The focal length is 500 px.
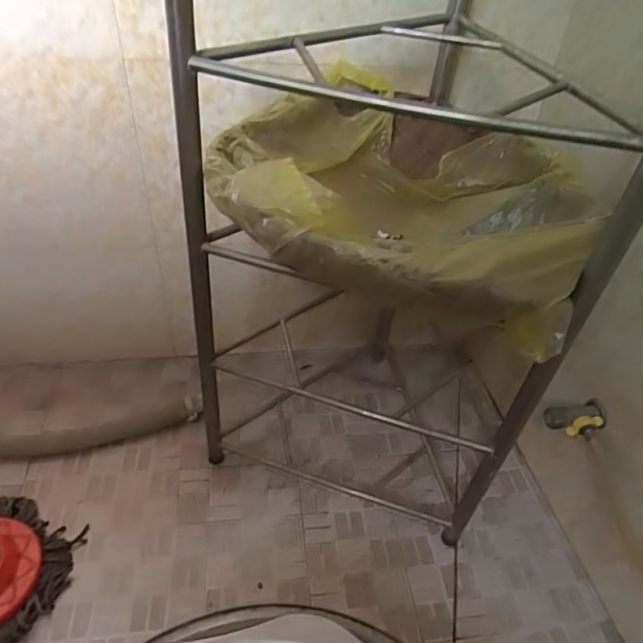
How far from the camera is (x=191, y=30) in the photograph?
0.476 m

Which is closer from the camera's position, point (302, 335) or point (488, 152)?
point (488, 152)

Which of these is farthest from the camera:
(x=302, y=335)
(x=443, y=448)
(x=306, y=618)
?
(x=302, y=335)

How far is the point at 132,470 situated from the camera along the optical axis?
859 mm

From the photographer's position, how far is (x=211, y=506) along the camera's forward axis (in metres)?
0.820

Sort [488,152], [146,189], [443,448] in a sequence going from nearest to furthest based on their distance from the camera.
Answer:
[488,152]
[146,189]
[443,448]

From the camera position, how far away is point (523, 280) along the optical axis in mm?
460

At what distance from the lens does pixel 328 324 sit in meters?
1.014

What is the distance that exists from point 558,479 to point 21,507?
879 mm

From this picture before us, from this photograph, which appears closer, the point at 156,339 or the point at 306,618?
the point at 306,618

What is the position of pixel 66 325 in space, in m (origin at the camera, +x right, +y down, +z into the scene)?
(-0.487, 0.008, 0.964)

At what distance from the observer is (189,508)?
81.4 cm

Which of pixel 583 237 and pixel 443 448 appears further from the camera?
pixel 443 448

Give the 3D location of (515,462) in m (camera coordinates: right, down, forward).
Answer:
(0.357, 0.260, 0.929)

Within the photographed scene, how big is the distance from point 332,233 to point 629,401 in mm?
521

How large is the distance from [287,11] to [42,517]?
33.61 inches

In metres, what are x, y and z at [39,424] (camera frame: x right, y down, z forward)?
(-0.503, 0.184, 0.899)

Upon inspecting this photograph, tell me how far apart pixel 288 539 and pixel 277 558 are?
0.034 m

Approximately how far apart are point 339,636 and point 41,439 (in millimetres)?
662

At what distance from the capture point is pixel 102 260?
897 mm

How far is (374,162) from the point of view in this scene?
2.482 ft

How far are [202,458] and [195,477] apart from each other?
0.126ft

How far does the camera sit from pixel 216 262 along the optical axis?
0.907m
